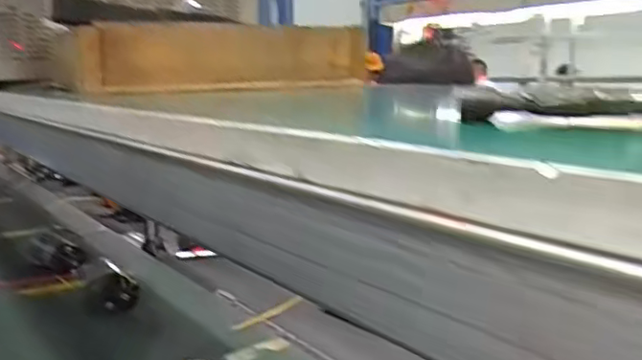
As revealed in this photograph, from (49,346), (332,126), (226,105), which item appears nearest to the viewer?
(226,105)

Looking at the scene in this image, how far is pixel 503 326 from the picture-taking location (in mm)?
143

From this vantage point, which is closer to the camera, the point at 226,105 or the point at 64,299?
the point at 226,105

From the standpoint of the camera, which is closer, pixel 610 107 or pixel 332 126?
pixel 610 107

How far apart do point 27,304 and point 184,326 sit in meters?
0.31

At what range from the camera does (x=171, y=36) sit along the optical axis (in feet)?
1.98

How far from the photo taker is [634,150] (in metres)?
0.21

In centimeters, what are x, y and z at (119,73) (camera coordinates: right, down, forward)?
(-18.7, -9.9, 57.2)

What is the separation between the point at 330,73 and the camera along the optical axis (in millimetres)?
666

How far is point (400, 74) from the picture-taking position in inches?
45.50

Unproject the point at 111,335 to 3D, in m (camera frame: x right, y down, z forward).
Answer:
(-0.376, 0.280, 1.111)

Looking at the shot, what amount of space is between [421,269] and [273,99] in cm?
51.5

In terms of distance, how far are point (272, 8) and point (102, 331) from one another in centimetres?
63.9

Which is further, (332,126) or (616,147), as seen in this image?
(332,126)

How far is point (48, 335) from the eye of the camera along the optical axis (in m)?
1.03

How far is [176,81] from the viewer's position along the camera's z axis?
24.59 inches

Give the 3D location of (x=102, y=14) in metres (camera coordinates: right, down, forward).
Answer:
(-0.209, -0.158, 0.591)

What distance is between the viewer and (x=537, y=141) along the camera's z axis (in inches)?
8.72

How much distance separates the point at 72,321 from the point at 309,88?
0.66 meters

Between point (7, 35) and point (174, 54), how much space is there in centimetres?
28.3

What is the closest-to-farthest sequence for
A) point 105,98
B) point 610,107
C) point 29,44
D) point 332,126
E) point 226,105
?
point 610,107 → point 105,98 → point 226,105 → point 332,126 → point 29,44

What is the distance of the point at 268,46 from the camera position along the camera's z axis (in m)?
0.66

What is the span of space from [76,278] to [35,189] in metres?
0.87
